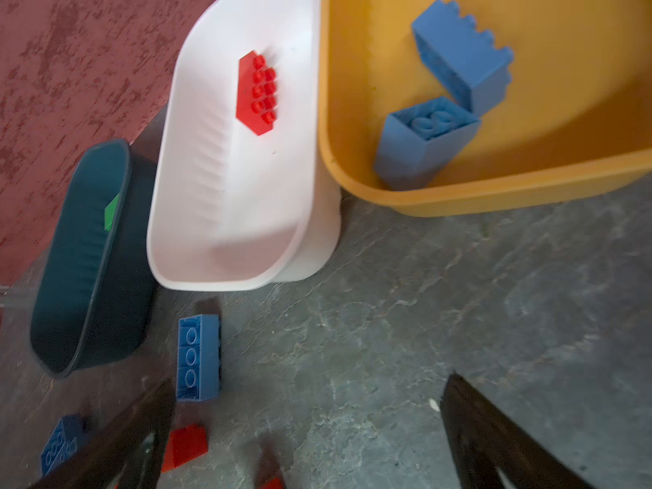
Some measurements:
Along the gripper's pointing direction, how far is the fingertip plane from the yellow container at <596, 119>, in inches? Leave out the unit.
3.4
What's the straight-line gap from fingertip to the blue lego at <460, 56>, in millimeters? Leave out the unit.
177
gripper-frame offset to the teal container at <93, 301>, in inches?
left: 7.7; down: 3.1; forward: 5.8
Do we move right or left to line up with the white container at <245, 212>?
left
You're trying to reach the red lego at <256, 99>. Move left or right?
left
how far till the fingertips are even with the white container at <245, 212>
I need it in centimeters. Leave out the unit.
18.7
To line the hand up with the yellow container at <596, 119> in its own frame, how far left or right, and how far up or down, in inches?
right: 5.9; up: 2.9
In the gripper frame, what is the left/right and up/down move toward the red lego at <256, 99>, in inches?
left: 1.6; up: 3.1
